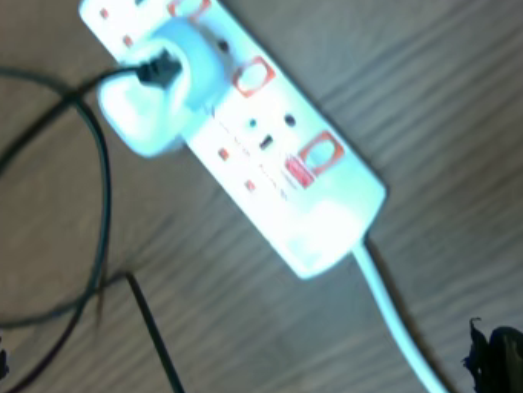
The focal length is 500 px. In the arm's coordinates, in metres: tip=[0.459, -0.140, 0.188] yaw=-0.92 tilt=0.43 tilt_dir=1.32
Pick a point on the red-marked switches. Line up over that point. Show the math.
Red-marked switches: at (313, 158)
Where the gripper would land: (335, 206)
Offset right in the picture ≈ -0.012 m
Offset up in the picture ≈ 0.024 m
Picture right, in the arm's axes = (cos(yaw), sin(yaw)) = (cos(-0.92), sin(-0.92)) = (0.606, -0.796)
Picture up, in the arm's axes = (-sin(yaw), cos(yaw)) = (0.796, 0.606)
Move = offset right * picture right + offset up * picture up = -0.012 * (0.606, -0.796) + 0.024 * (0.796, 0.606) = (0.012, 0.024) m
Target = tip + move = (0.459, -0.140) + (0.012, 0.024) = (0.471, -0.116) m
Length of the move = sqrt(0.012^2 + 0.024^2) = 0.027 m
Lined up to begin with (within 0.02 m)? 0.027 >= 0.02, so no
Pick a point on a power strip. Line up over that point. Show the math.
Power strip: at (264, 138)
Where the gripper would land: (335, 206)
Offset right in the picture ≈ -0.038 m
Offset up in the picture ≈ 0.034 m
Picture right, in the arm's axes = (cos(yaw), sin(yaw)) = (cos(-0.92), sin(-0.92)) = (0.606, -0.796)
Picture up, in the arm's axes = (-sin(yaw), cos(yaw)) = (0.796, 0.606)
Move = offset right * picture right + offset up * picture up = -0.038 * (0.606, -0.796) + 0.034 * (0.796, 0.606) = (0.004, 0.051) m
Target = tip + move = (0.459, -0.140) + (0.004, 0.051) = (0.463, -0.089) m
Length of the move = sqrt(0.004^2 + 0.051^2) = 0.051 m
Lined up to begin with (within 0.02 m)? 0.051 >= 0.02, so no
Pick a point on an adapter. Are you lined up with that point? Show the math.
Adapter: at (160, 88)
Where the gripper would land: (335, 206)
Offset right in the picture ≈ -0.082 m
Offset up in the picture ≈ 0.059 m
Picture right, in the arm's axes = (cos(yaw), sin(yaw)) = (cos(-0.92), sin(-0.92)) = (0.606, -0.796)
Picture up, in the arm's axes = (-sin(yaw), cos(yaw)) = (0.796, 0.606)
Move = offset right * picture right + offset up * picture up = -0.082 * (0.606, -0.796) + 0.059 * (0.796, 0.606) = (-0.003, 0.101) m
Target = tip + move = (0.459, -0.140) + (-0.003, 0.101) = (0.456, -0.039) m
Length of the move = sqrt((-0.003)^2 + 0.101^2) = 0.101 m
Lined up (within 0.02 m)? 0.101 >= 0.02, so no
